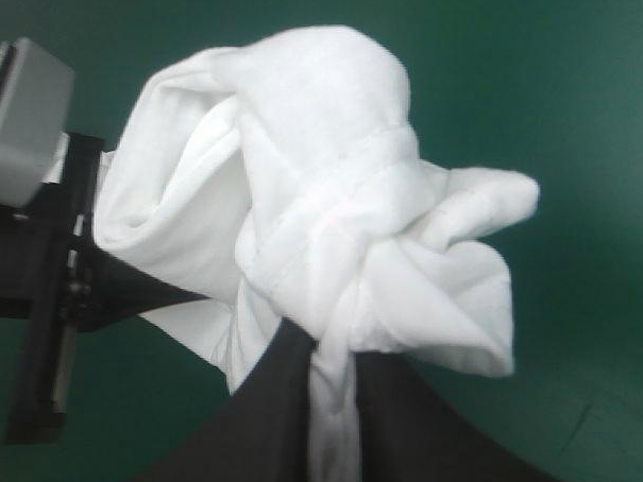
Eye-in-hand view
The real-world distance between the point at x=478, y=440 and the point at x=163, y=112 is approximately 123mm.
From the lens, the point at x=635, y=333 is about 198mm away.
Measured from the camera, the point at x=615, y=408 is 201mm away.
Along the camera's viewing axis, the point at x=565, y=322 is 212mm out.
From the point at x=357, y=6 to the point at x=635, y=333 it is 202mm.
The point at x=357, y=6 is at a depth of 276mm.
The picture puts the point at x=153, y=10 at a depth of 384mm.
